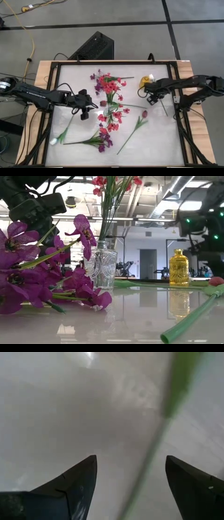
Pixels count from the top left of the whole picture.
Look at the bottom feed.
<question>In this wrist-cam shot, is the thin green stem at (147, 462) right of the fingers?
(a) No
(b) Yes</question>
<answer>b</answer>
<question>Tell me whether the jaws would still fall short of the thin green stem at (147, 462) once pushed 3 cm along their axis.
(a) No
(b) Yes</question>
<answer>a</answer>
